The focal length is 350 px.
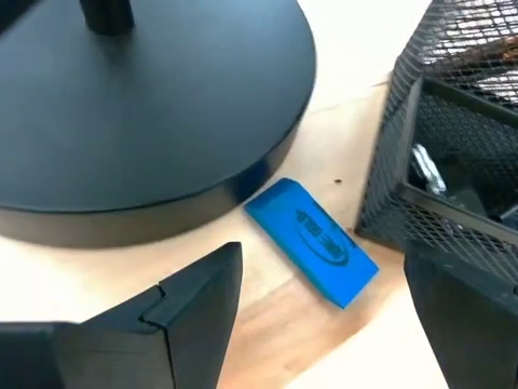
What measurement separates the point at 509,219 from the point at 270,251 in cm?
8.8

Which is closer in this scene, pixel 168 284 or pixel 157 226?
pixel 168 284

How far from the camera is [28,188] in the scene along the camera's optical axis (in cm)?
9.2

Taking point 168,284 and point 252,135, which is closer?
point 168,284

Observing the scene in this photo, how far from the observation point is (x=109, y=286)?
110 mm

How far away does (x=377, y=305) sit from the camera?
117 millimetres

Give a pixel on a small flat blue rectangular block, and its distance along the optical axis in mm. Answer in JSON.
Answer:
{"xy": [311, 239], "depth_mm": 118}

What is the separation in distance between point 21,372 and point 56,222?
6.4 cm

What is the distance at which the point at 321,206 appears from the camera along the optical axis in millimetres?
125

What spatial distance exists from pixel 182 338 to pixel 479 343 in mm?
59

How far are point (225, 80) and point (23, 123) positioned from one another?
5.9 centimetres

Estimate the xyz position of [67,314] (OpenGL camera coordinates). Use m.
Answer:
(-0.054, -0.034, -0.105)

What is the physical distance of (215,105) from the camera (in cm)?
11.3

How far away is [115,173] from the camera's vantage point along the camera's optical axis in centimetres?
9.7

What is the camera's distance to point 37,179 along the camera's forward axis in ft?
0.31

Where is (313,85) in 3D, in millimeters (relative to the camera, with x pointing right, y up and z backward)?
(20, 40, -125)

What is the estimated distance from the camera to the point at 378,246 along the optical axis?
0.418 ft

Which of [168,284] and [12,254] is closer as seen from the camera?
[168,284]
